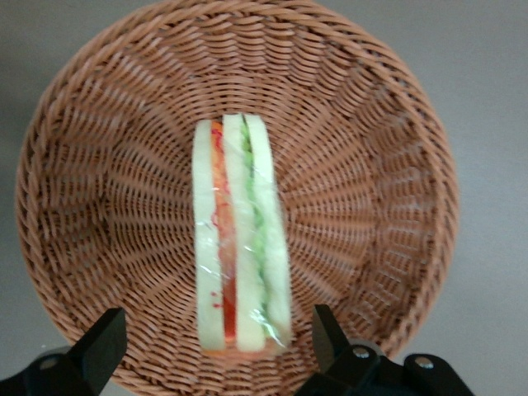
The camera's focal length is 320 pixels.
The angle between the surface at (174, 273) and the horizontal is 1 deg.
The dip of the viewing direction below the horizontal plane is 81 deg.
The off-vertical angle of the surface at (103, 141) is 35 deg.
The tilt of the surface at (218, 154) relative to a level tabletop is 43 deg.
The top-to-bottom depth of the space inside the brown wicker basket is 4.7 cm.
